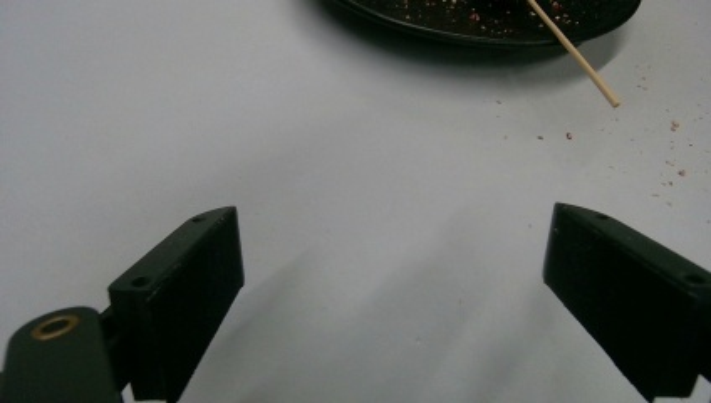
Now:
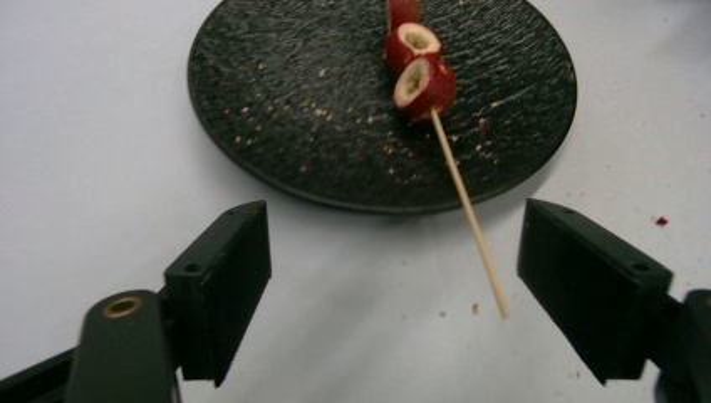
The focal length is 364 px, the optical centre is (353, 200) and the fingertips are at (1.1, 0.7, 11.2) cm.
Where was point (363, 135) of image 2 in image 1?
[450, 8]
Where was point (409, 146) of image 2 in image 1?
[494, 18]
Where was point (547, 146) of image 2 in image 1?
[623, 12]
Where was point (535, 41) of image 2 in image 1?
out of view
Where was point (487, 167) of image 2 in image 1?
[568, 27]
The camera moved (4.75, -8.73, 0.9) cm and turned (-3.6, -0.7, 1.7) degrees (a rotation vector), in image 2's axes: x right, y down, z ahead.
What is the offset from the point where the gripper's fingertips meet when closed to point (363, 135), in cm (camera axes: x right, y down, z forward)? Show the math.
Match in image 1: (450, 8)
Lens distortion: small
Without the rotation = (450, 8) rotated by (3.6, 0.7, -1.7) degrees = (452, -26)
Shift in y = -26 - 135 = -161 px
Pixels from centre = -26 - 200 = -226 px
Depth = (focal length × move down - pixels from centre × move ahead) / shift = (364 × (-8.73) - (-226) × 0.9) / (-161) = (-3177.72 - (-203.4)) / (-161) = -2974.32 / (-161) = 18.5 cm
Right of the camera = (x - centre x) × depth / focal length = (363 - 353) × 18.5 / 364 = 0.5 cm
Down from the camera = (y - centre y) × depth / focal length = (135 - 200) × 18.5 / 364 = -3.3 cm
Offset = (right, down, depth) - fingertips = (0.5, -3.3, 18.5) - (1.1, 0.7, 11.2) = (-0.6, -4.0, 7.3) cm
Between the fingers? no
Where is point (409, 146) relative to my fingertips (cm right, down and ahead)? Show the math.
Match in image 1: (494, 18)
Lens distortion: small
Without the rotation = (494, 18) rotated by (3.6, 0.7, -1.7) degrees = (498, -17)
Shift in y = -17 - 146 = -163 px
Pixels from centre = -17 - 200 = -217 px
Depth = (focal length × move down - pixels from centre × move ahead) / shift = (364 × (-8.73) - (-217) × 0.9) / (-163) = (-3177.72 - (-195.3)) / (-163) = -2982.42 / (-163) = 18.3 cm
Right of the camera = (x - centre x) × depth / focal length = (409 - 353) × 18.3 / 364 = 2.8 cm
Down from the camera = (y - centre y) × depth / focal length = (146 - 200) × 18.3 / 364 = -2.7 cm
Offset = (right, down, depth) - fingertips = (2.8, -2.7, 18.3) - (1.1, 0.7, 11.2) = (1.7, -3.4, 7.1) cm
Between the fingers? no
